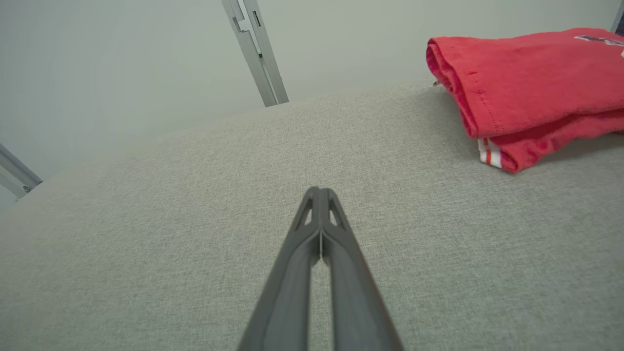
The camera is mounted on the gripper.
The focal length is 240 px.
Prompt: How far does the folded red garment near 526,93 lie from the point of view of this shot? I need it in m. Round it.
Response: around 0.18 m

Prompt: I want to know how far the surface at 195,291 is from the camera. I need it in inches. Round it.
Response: around 7 in

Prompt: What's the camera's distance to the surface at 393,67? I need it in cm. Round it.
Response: around 69 cm

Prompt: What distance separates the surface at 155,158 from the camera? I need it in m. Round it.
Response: around 0.38 m

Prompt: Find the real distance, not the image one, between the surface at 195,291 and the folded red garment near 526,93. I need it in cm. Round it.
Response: around 30 cm

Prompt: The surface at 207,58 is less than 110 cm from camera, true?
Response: yes

